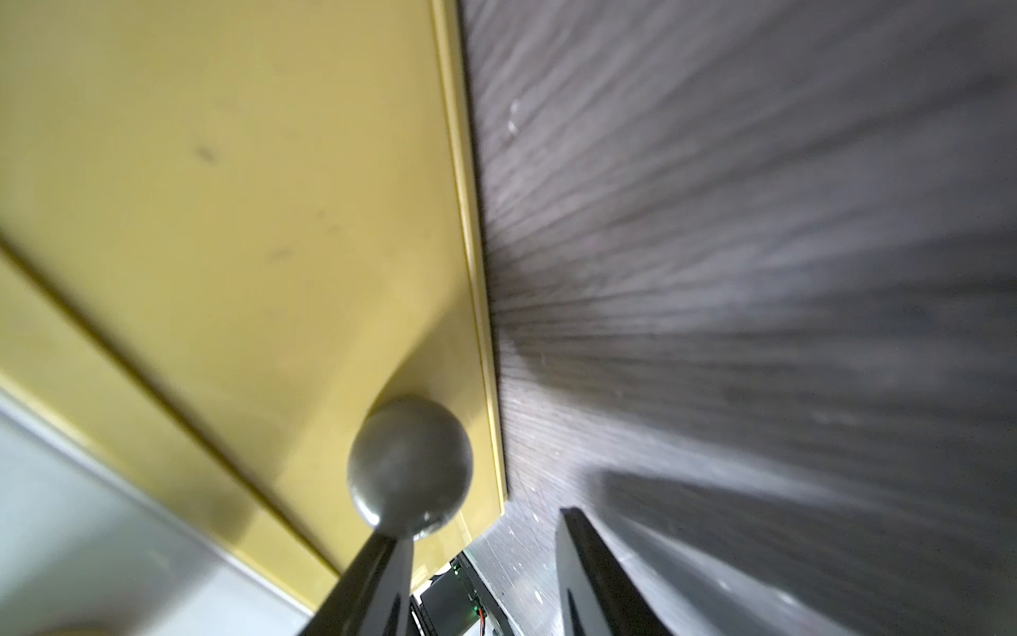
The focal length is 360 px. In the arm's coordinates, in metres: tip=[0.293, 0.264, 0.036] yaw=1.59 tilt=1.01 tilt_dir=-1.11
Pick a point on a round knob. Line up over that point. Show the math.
Round knob: pixel (409, 473)
Spot straight below the gripper: (556, 474)
Offset right in the image ≈ -0.012 m
Offset up in the image ≈ 0.026 m
Image right, in the arm's axes = (cos(yaw), sin(yaw)) = (cos(1.59), sin(1.59)) = (-0.019, 1.000)
Image up, in the arm's axes = (-sin(yaw), cos(yaw)) = (-1.000, -0.019)
Move = offset right × image right + offset up × image up = -0.012 × (-0.019, 1.000) + 0.026 × (-1.000, -0.019) = (-0.026, -0.012) m
New position = tip + move = (0.293, 0.264) + (-0.026, -0.012) = (0.267, 0.252) m
Length of the move = √((-0.026)² + (-0.012)²) = 0.029 m
Already lined up (within 0.02 m)? 0.029 ≥ 0.02, so no
